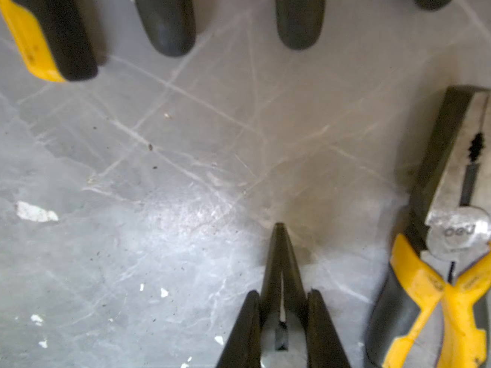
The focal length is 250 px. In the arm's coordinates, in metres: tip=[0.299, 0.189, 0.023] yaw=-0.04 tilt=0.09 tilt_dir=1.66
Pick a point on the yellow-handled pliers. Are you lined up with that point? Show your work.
Yellow-handled pliers: at (444, 250)
Spot straight below the gripper: (280, 305)
Offset right in the picture ≈ 0.058 m
Offset up in the picture ≈ 0.021 m
Picture right, in the arm's axes = (cos(yaw), sin(yaw)) = (cos(-0.04), sin(-0.04)) = (0.999, -0.040)
Picture up, in the arm's axes = (-sin(yaw), cos(yaw)) = (0.040, 0.999)
Move = offset right * picture right + offset up * picture up = 0.058 * (0.999, -0.040) + 0.021 * (0.040, 0.999) = (0.059, 0.019) m
New position = tip + move = (0.299, 0.189) + (0.059, 0.019) = (0.358, 0.208) m
Length of the move = sqrt(0.059^2 + 0.019^2) = 0.062 m
Lined up (within 0.02 m)? 0.062 >= 0.02, so no
